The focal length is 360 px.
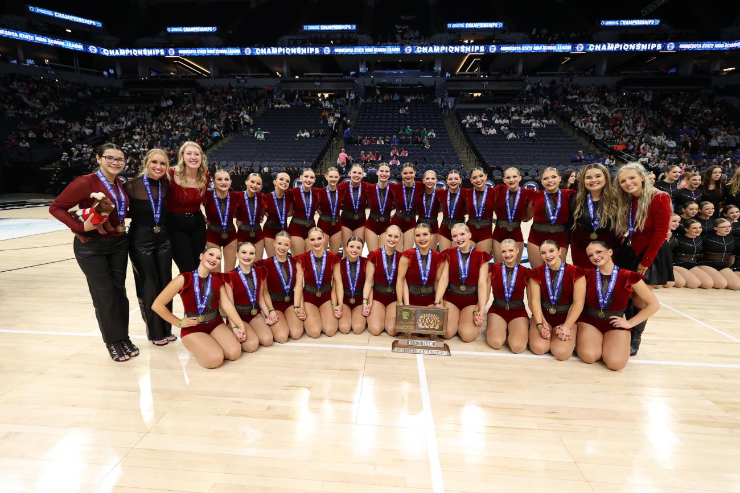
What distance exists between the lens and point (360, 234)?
4.68 m

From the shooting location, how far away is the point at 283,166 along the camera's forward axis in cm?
1349

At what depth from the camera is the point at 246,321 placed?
3400mm

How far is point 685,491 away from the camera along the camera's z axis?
6.14ft

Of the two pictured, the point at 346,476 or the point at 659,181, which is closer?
the point at 346,476

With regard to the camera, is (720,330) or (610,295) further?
(720,330)

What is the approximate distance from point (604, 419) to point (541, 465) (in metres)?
0.71

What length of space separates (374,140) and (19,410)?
15.1m

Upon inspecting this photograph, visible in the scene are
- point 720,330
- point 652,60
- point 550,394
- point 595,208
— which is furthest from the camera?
point 652,60

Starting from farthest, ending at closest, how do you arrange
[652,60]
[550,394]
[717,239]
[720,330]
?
[652,60]
[717,239]
[720,330]
[550,394]

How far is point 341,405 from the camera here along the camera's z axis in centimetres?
253

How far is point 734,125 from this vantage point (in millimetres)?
17922

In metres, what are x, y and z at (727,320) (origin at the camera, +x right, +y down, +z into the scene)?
(4.00, 0.83, 4.02)

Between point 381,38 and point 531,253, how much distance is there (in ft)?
89.9

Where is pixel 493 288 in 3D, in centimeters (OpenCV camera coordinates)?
(119, 41, 348)

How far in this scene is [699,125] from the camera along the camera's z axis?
17.1 meters

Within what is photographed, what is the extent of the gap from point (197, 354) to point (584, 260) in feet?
11.6

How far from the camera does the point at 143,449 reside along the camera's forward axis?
212cm

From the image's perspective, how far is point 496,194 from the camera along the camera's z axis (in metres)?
4.08

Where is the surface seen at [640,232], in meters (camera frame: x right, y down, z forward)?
(2.24, -0.11, 2.98)

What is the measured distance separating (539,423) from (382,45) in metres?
26.9

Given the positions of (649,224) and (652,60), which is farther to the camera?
(652,60)

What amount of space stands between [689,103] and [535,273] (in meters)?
24.8
